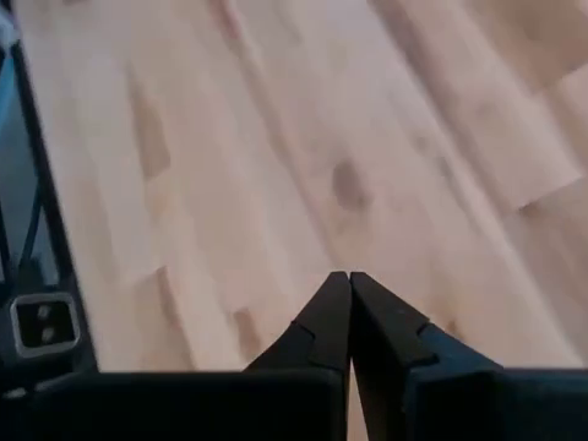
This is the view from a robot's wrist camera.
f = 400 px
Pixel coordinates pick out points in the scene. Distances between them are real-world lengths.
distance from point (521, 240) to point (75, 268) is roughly 13.7 in
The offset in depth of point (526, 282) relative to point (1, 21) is -9.7 in.
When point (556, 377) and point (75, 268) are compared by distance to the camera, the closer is point (556, 377).
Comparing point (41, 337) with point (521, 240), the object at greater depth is point (41, 337).
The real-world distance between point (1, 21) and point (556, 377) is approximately 22.6 in.
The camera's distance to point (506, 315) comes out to 7.7 in.
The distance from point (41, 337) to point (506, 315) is 12.6 in.
